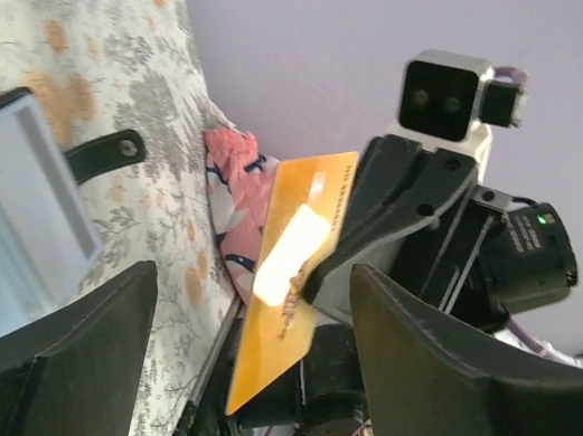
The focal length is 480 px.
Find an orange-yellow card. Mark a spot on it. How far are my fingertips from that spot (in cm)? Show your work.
Where the fingertips would meet: at (253, 271), depth ≈ 14.9 cm
Orange-yellow card: at (312, 178), depth ≈ 15.0 cm
Forward = object depth - fingertip depth = 15.0 - 14.9 = 0.1 cm
Right of the fingertips ≈ 1.8 cm
Down from the fingertips ≈ -2.9 cm
Distance = sqrt(forward^2 + right^2 + down^2) = sqrt(0.1^2 + 1.8^2 + (-2.9)^2) = 3.4 cm
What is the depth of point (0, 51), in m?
0.241
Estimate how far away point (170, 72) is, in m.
0.498
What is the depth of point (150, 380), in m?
0.328
